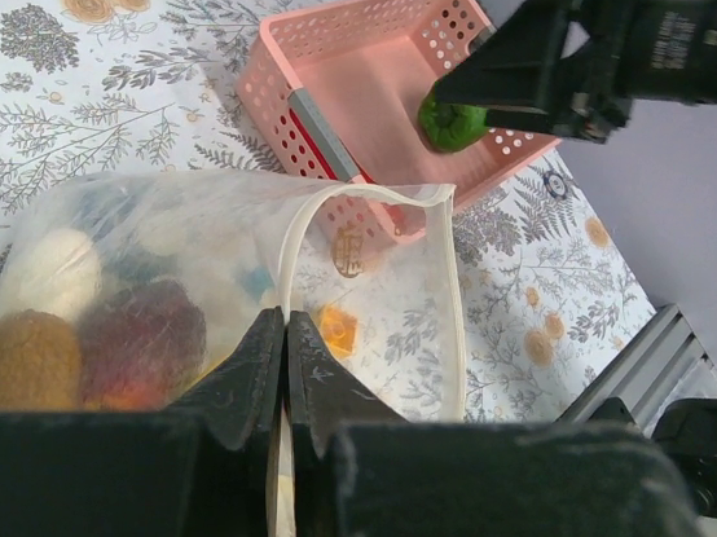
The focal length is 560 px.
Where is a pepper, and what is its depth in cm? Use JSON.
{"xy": [452, 123], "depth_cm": 55.5}
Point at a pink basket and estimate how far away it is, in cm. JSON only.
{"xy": [364, 49], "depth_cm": 60.2}
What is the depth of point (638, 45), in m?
0.310
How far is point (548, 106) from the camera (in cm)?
31.5
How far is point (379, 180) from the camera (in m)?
0.540
